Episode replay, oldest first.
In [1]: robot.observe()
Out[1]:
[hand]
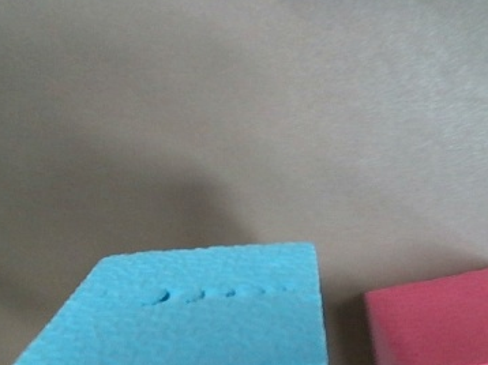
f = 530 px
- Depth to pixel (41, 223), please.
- ~20.4 centimeters
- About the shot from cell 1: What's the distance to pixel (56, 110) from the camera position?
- ~19.4 centimeters
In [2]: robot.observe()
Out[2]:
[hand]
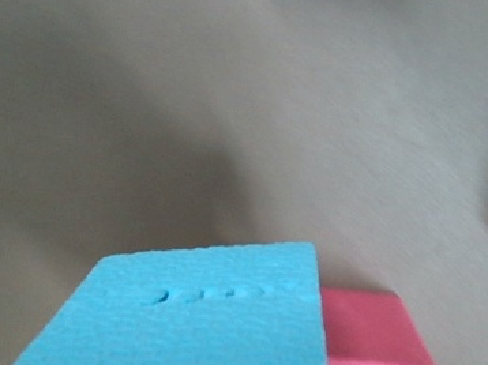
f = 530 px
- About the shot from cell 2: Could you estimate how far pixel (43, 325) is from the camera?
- ~23.8 centimeters
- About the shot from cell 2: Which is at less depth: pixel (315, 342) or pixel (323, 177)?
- pixel (315, 342)
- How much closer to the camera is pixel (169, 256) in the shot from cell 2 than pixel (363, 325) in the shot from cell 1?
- 7.4 centimeters
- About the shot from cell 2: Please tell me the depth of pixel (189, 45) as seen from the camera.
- ~21.2 centimeters
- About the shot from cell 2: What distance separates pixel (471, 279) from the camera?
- ~22.5 centimeters
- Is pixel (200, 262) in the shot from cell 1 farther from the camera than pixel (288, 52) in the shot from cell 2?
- no
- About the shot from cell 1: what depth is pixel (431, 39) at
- ~18.7 centimeters
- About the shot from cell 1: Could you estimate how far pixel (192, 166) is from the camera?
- ~19.8 centimeters
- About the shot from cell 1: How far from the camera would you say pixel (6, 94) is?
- ~19.3 centimeters
